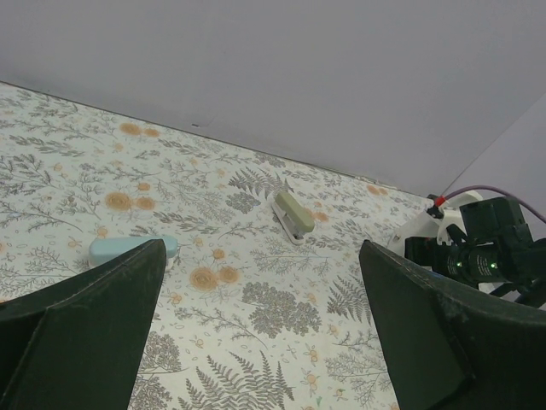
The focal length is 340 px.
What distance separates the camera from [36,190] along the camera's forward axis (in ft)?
1.538

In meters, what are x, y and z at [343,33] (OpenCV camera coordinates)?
(0.154, -0.348, 0.664)

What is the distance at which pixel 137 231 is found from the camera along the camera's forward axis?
49.2 centimetres

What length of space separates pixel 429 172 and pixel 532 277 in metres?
0.610

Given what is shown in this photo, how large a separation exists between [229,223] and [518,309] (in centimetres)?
52.0

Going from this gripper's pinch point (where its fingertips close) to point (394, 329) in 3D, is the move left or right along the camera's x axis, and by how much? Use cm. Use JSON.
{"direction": "right", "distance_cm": 4.5}

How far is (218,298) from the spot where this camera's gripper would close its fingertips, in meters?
0.344

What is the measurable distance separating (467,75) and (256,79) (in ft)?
1.622

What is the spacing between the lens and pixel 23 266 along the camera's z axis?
39.1 cm

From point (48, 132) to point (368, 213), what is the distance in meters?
0.672

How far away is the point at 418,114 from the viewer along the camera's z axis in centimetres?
82.7

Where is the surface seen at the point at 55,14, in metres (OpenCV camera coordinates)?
(-0.362, -0.331, 0.567)

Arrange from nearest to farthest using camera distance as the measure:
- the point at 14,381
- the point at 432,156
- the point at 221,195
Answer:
the point at 14,381
the point at 221,195
the point at 432,156

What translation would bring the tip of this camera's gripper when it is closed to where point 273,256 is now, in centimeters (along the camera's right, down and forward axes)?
(1.3, 6.4, 42.1)

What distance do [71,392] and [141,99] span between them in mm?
704

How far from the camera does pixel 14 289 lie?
369 mm

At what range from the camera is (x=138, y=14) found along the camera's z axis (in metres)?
0.587

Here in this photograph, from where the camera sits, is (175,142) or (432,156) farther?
(432,156)

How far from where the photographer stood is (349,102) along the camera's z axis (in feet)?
2.544

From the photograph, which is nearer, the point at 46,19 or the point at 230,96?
the point at 46,19

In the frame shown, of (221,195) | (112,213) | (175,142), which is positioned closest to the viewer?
(112,213)

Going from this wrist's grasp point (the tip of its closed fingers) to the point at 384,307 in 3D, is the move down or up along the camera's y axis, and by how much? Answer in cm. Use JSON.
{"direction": "down", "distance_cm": 1.9}

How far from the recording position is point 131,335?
4.44 inches

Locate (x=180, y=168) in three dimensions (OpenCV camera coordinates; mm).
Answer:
(-162, -74, 631)

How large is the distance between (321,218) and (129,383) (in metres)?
0.618

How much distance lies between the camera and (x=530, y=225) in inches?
31.55

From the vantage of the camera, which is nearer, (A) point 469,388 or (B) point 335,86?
(A) point 469,388
